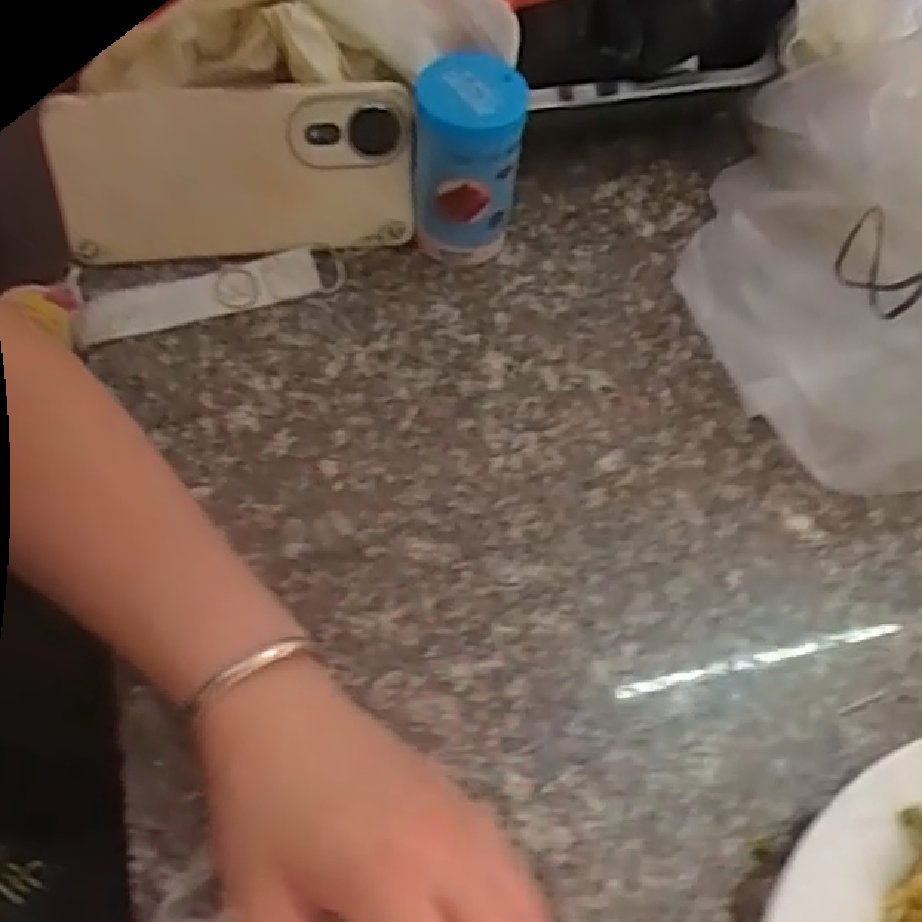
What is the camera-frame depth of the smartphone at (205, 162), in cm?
45.3
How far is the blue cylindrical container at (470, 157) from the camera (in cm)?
45.5
